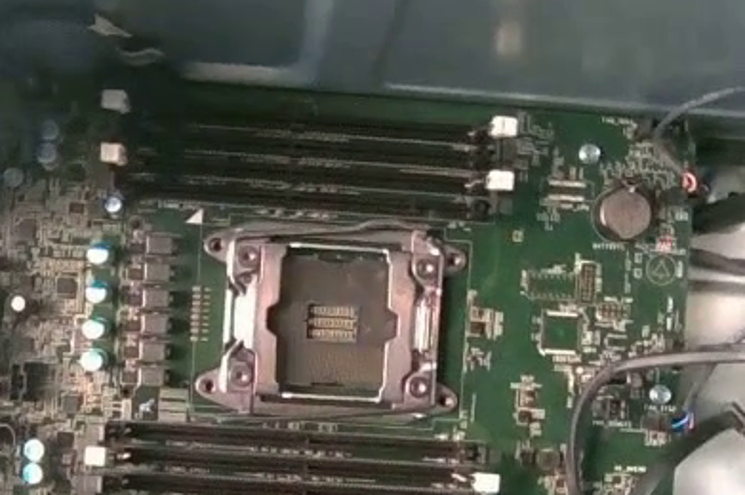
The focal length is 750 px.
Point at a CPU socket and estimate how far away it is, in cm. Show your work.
Position in the image: (334, 309)
Endpoints: (226, 313), (437, 327)
Size in pixels = √((437 - 226)² + (327 - 313)²) = 211 px
Physical size ≈ 8.3 cm
Depth = focal length × physical size / size in pixels = 750 × 8.3 / 211 = 29.5 cm
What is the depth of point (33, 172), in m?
0.298
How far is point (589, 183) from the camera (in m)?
0.301
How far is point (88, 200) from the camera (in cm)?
29.8
